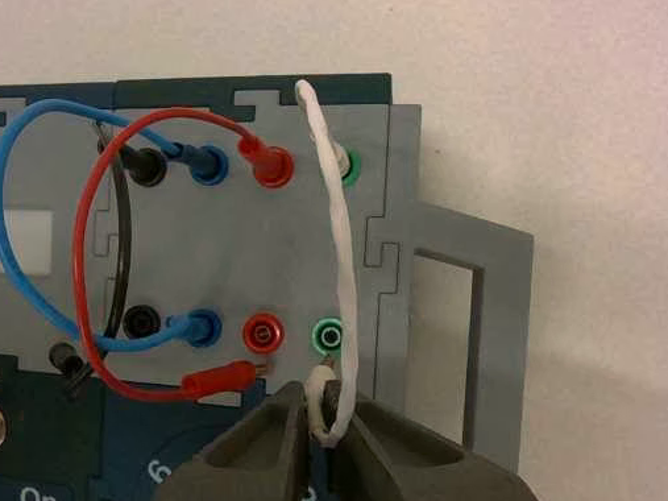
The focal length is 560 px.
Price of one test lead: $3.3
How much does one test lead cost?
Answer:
One test lead costs $3.3.
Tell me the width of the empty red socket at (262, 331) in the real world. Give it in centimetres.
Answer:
1.5
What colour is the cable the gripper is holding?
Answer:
White
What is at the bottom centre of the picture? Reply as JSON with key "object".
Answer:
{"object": "robot gripper"}
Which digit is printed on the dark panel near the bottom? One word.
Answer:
Six
